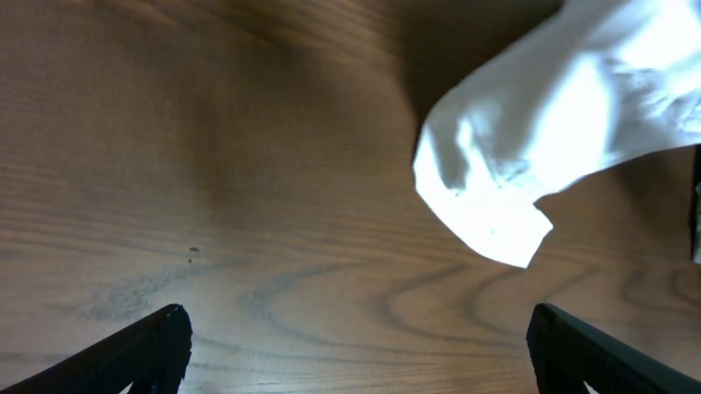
Question: Pick the farther one: the point at (610, 177) or the point at (159, 277). Tell me briefly.
Answer: The point at (610, 177) is the more distant one.

Question: Pick the farther one: the point at (531, 22) or the point at (380, 105). Tell me briefly.
Answer: The point at (531, 22) is the more distant one.

Question: Tell me the distance from the camera to the point at (357, 79). Tell me briefly.
Answer: The camera is 32.8 centimeters from the point at (357, 79).

